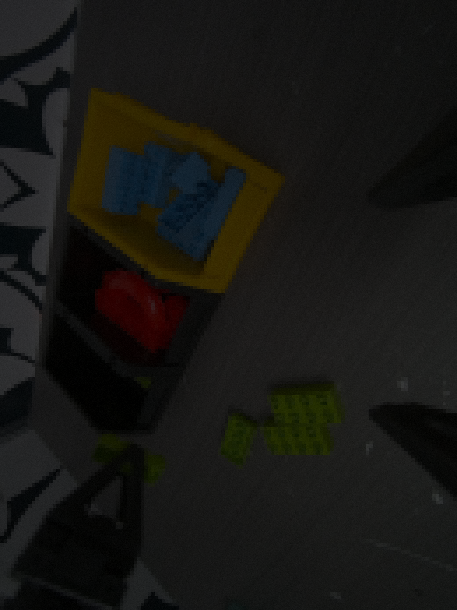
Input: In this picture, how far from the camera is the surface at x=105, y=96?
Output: 23.8 cm
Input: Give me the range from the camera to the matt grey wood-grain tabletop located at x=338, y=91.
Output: 21.7 cm
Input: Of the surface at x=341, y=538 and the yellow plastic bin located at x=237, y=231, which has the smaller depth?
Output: the yellow plastic bin located at x=237, y=231
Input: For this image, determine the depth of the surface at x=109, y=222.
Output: 28.8 cm
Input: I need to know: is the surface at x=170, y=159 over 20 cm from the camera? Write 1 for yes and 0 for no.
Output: 1
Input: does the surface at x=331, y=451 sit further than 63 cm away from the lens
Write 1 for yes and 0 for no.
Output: 0
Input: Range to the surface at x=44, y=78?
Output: 38.4 cm
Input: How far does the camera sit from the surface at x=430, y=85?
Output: 18.9 cm
